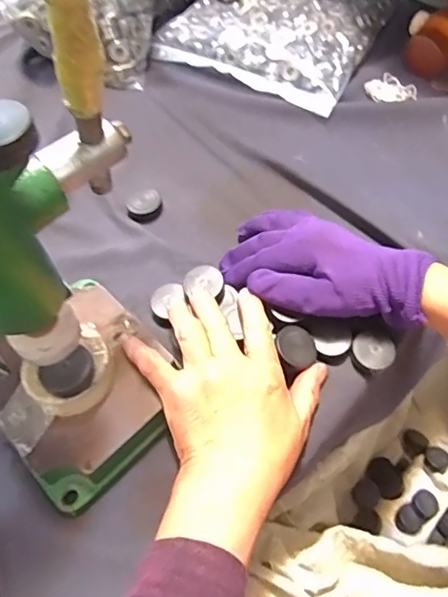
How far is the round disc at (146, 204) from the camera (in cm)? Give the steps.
Edges: (125, 206), (163, 206)
True span ≈ 3.6 cm
Apparent span = 163 - 125 = 38 px
Focal length ≈ 520 px
Distance = focal length · true span / apparent span = 520 · 3.6 / 38 = 49.3 cm
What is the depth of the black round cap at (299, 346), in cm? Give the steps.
Edges: (284, 326), (307, 368)
True span ≈ 3.6 cm
Apparent span = √((307 - 284)² + (368 - 326)²) = 48 px
Distance = focal length · true span / apparent span = 520 · 3.6 / 48 = 39.0 cm
